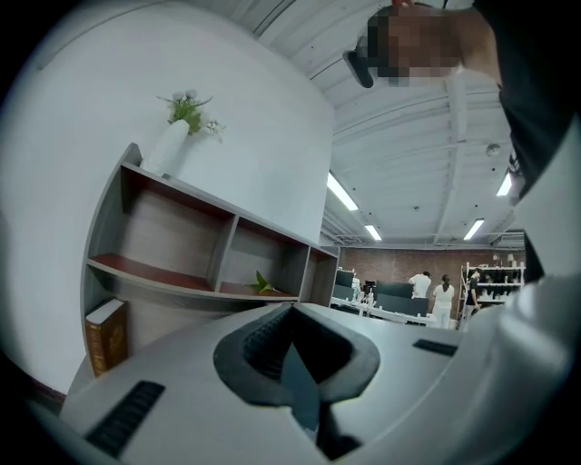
the spot at (171, 262) distance from lens - 31.8 centimetres
the spot at (206, 146) camera range - 39.0 centimetres
nearer of the spot at (301, 144) and the spot at (259, 284) - the spot at (259, 284)
the spot at (259, 284) to the spot at (171, 262) straight line - 29.1 centimetres
